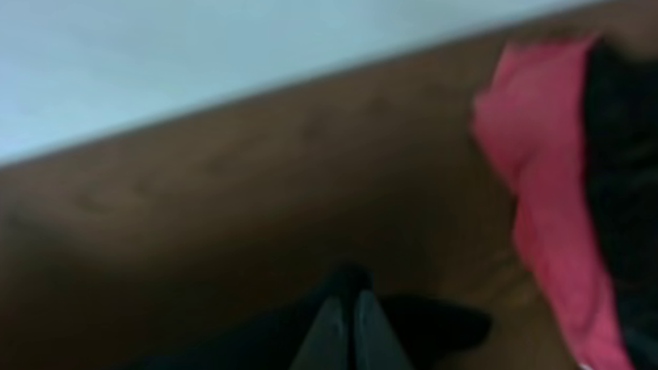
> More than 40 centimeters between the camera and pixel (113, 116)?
yes
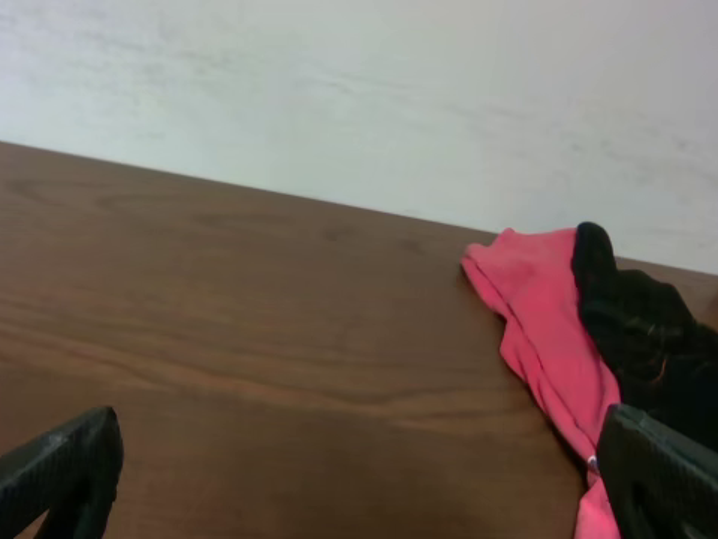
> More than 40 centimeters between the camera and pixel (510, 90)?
yes
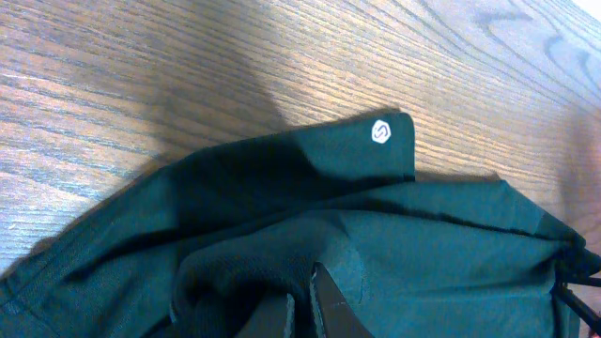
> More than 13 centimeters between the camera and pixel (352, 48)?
yes
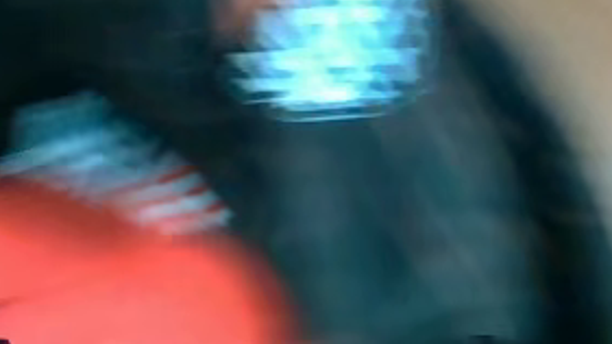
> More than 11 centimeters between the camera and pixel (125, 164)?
yes
